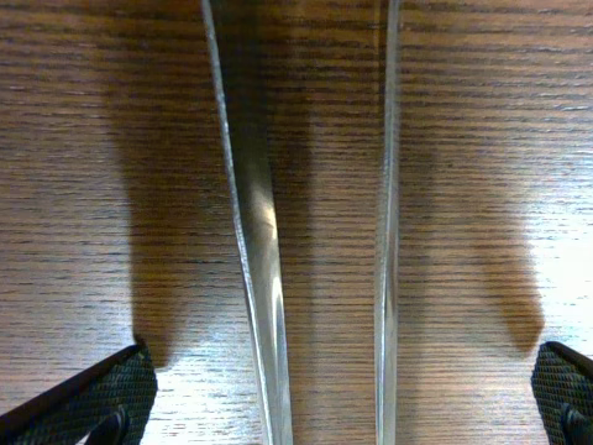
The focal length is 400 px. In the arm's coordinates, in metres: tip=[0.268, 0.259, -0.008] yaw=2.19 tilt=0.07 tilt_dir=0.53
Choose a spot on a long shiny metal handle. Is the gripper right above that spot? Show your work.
Long shiny metal handle: at (276, 403)
Spot straight below the gripper: (343, 354)
Gap right in the image ≈ -0.018 m
Gap up in the image ≈ -0.019 m
Image right, in the arm's axes = (cos(yaw), sin(yaw)) = (cos(2.19), sin(2.19)) = (-0.580, 0.814)
Image up, in the arm's axes = (-sin(yaw), cos(yaw)) = (-0.814, -0.580)
Move = gap right × image right + gap up × image up = -0.018 × (-0.580, 0.814) + (-0.019) × (-0.814, -0.580) = (0.026, -0.004) m
Goal = tip + move = (0.268, 0.259) + (0.026, -0.004) = (0.294, 0.255) m
Length of the move = √(0.026² + (-0.004)²) = 0.026 m
Lined up (within 0.02 m)? 0.026 ≥ 0.02, so no
